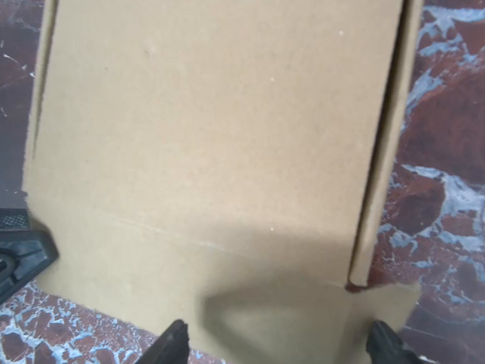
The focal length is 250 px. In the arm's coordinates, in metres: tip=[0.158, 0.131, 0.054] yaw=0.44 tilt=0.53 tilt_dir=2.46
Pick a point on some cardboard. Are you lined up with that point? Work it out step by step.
Cardboard: at (209, 134)
Spot straight below the gripper: (273, 330)
Error right in the image ≈ -0.023 m
Error up in the image ≈ 0.071 m
Image right, in the arm's axes = (cos(yaw), sin(yaw)) = (cos(0.44), sin(0.44)) = (0.905, 0.426)
Image up, in the arm's axes = (-sin(yaw), cos(yaw)) = (-0.426, 0.905)
Move = error right × image right + error up × image up = -0.023 × (0.905, 0.426) + 0.071 × (-0.426, 0.905) = (-0.051, 0.054) m
Target = tip + move = (0.158, 0.131) + (-0.051, 0.054) = (0.107, 0.185) m
Distance to move = √((-0.051)² + 0.054²) = 0.074 m
Lined up (within 0.02 m)? 0.074 ≥ 0.02, so no
